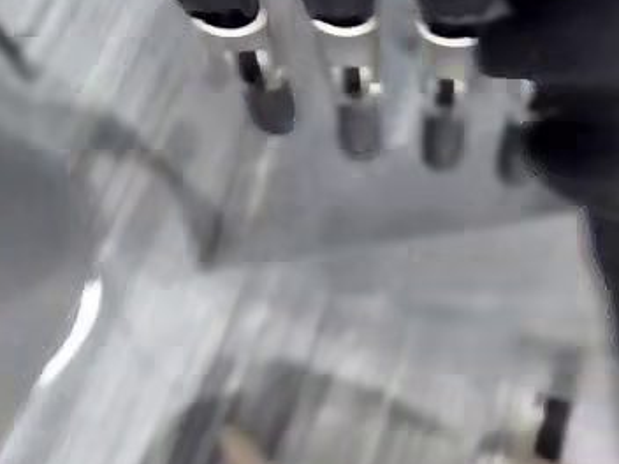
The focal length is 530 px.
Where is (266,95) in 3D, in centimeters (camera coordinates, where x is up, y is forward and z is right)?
(3.7, 15.5, -1.1)

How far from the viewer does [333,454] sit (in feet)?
2.058

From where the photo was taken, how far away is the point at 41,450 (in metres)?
0.546

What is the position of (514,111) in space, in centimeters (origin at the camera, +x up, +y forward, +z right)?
(4.9, 20.6, 8.2)

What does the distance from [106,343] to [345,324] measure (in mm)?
248

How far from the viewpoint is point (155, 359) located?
58.2 centimetres

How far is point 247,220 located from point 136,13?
0.776 ft

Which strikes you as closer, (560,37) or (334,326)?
(560,37)

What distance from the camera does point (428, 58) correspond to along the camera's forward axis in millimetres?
129

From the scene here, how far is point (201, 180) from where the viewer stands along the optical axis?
613 millimetres

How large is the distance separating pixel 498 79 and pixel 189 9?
12.2cm

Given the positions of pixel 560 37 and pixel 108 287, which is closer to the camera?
pixel 560 37

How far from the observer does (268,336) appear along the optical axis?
2.028 feet

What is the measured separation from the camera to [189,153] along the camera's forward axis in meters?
0.612

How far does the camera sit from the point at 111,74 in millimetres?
596

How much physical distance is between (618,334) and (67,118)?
0.563 m

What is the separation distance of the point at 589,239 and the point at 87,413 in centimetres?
55.9

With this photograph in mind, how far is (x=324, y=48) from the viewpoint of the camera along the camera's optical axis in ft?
0.445

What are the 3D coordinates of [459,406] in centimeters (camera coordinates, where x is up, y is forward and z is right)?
(-23.9, 69.2, 20.2)

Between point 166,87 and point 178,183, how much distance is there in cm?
10.2
